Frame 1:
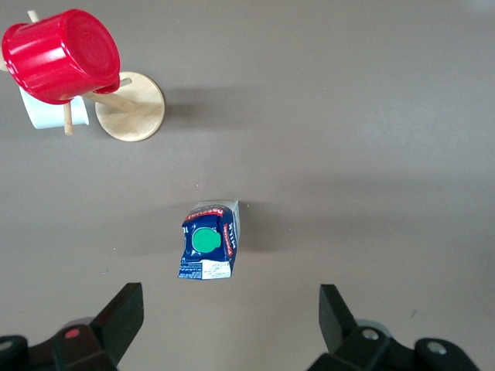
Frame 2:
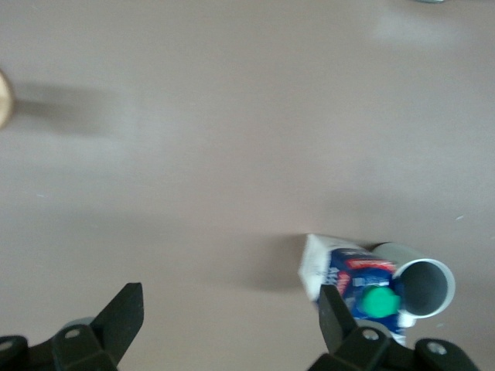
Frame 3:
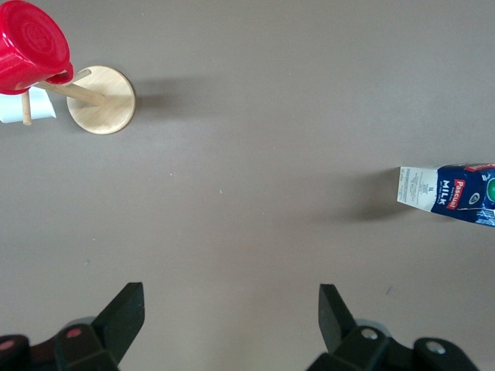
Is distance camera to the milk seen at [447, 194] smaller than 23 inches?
Yes.
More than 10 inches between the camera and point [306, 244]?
Yes.
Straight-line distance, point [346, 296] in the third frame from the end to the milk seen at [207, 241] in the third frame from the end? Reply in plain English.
Straight line: 14.1 inches.
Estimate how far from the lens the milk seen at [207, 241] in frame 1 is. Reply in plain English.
The camera is 15.1 inches from the milk seen at [207, 241] in frame 1.
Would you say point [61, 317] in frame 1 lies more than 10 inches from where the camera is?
Yes.
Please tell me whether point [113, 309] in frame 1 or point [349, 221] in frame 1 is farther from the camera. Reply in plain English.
Point [349, 221] in frame 1 is the more distant one.
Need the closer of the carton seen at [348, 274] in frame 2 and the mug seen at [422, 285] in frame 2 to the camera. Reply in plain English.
Should be the carton.
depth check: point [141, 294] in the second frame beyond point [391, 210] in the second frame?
No.
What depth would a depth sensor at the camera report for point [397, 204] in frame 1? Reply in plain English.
Its depth is about 22.7 inches.
